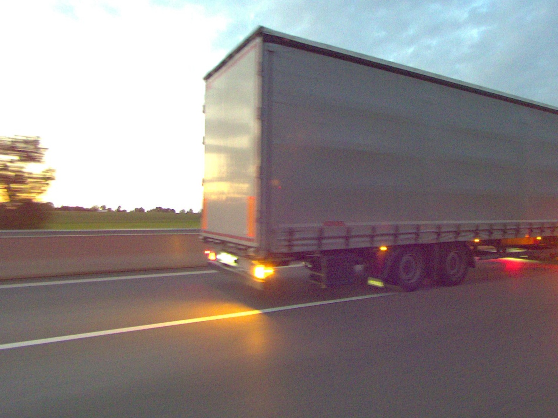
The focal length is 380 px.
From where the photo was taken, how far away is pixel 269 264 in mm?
5413

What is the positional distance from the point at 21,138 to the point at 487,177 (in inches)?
1122

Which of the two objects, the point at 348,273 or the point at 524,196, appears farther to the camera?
the point at 524,196

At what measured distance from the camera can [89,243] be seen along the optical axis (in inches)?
329

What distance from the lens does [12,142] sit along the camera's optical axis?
26.6m

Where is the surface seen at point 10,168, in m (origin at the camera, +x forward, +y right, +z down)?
(25.34, -17.95, -2.59)

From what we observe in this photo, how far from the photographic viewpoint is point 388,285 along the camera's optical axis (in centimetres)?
666

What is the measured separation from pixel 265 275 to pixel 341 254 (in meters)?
1.37

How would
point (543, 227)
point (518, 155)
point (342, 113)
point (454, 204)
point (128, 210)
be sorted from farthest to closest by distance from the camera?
point (543, 227), point (518, 155), point (454, 204), point (342, 113), point (128, 210)

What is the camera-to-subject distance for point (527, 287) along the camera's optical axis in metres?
7.69

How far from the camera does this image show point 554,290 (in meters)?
7.36

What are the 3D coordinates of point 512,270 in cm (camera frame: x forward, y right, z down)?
(972, 600, 153)

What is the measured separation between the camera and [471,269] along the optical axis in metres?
9.82

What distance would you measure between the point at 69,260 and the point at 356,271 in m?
6.05

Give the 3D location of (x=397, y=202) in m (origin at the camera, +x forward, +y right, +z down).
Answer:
(6.67, 2.09, -0.11)

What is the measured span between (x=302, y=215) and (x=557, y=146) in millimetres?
7901

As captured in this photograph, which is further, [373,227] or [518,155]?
[518,155]

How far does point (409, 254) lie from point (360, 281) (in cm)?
121

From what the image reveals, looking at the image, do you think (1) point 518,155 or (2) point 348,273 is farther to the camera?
(1) point 518,155

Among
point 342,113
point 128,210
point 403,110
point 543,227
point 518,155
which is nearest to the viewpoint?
point 128,210

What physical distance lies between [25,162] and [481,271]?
29.8m

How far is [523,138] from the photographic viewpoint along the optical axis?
8.70 m

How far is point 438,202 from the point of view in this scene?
728cm
